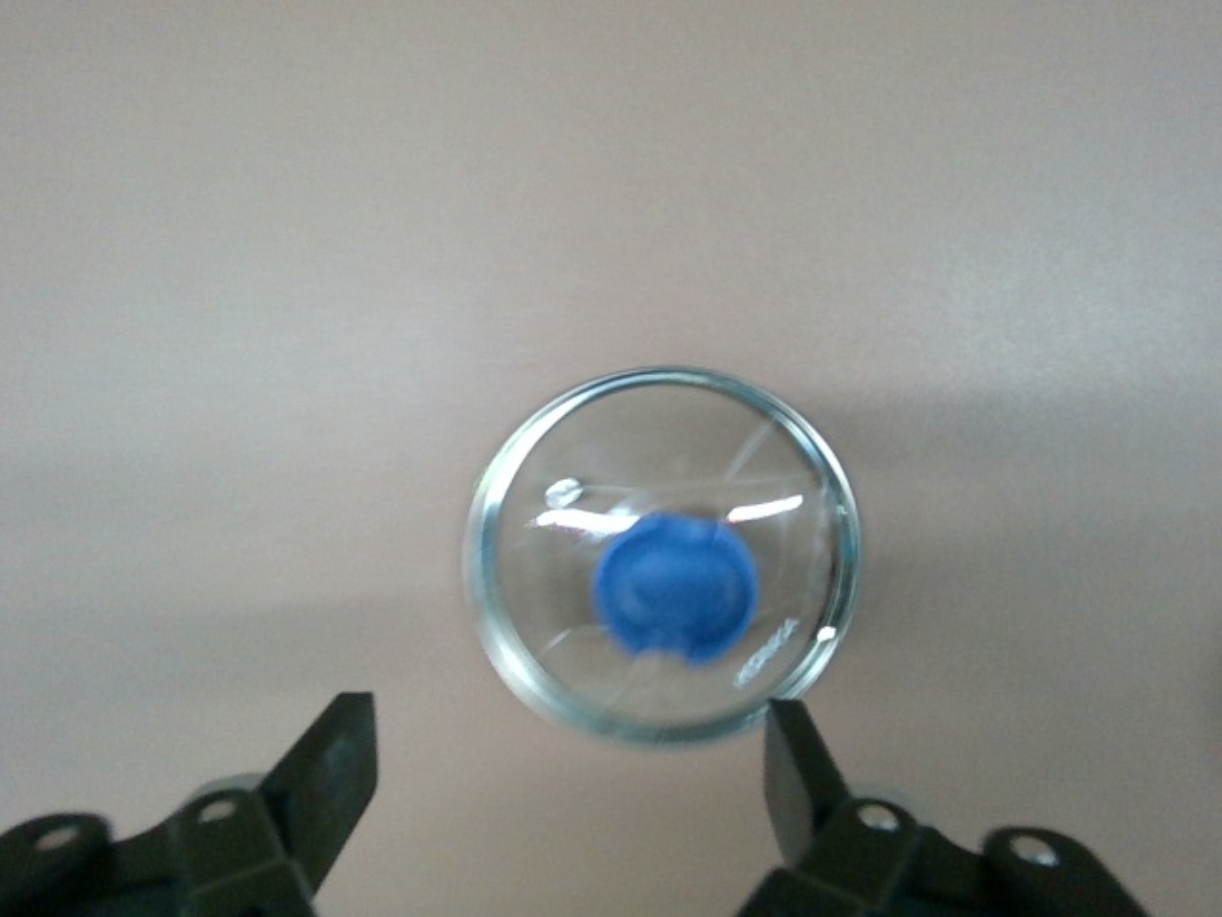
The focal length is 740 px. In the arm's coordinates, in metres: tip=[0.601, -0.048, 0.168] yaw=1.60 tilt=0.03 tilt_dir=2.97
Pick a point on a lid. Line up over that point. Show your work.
Lid: at (663, 533)
Where the gripper would land: (592, 581)
Error right in the picture ≈ 0.029 m
Error up in the picture ≈ 0.029 m
Picture right, in the arm's axes = (cos(yaw), sin(yaw)) = (cos(1.60), sin(1.60)) = (-0.029, 1.000)
Picture up, in the arm's axes = (-sin(yaw), cos(yaw)) = (-1.000, -0.029)
Move = error right × picture right + error up × picture up = 0.029 × (-0.029, 1.000) + 0.029 × (-1.000, -0.029) = (-0.030, 0.028) m
New position = tip + move = (0.601, -0.048) + (-0.030, 0.028) = (0.571, -0.020) m
Distance to move = √((-0.030)² + 0.028²) = 0.041 m
Lined up to begin with (within 0.02 m)? 0.041 ≥ 0.02, so no
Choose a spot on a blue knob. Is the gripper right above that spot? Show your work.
Blue knob: at (676, 577)
Where the gripper would land: (592, 581)
Error right in the picture ≈ 0.033 m
Error up in the picture ≈ 0.012 m
Picture right, in the arm's axes = (cos(yaw), sin(yaw)) = (cos(1.60), sin(1.60)) = (-0.029, 1.000)
Picture up, in the arm's axes = (-sin(yaw), cos(yaw)) = (-1.000, -0.029)
Move = error right × picture right + error up × picture up = 0.033 × (-0.029, 1.000) + 0.012 × (-1.000, -0.029) = (-0.013, 0.033) m
New position = tip + move = (0.601, -0.048) + (-0.013, 0.033) = (0.588, -0.015) m
Distance to move = √((-0.013)² + 0.033²) = 0.035 m
Lined up (within 0.02 m)? 0.035 ≥ 0.02, so no
